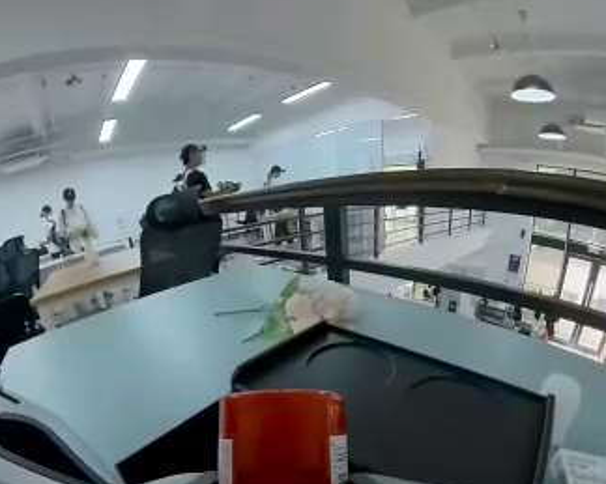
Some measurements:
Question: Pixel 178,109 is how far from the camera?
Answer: About 4.325 meters from the camera.

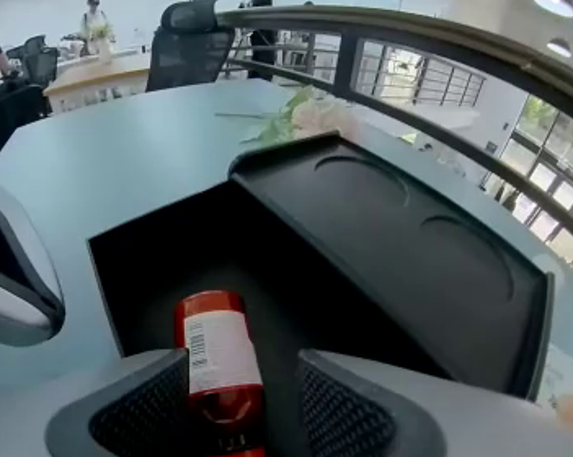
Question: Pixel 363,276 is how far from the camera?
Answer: About 0.139 meters from the camera.

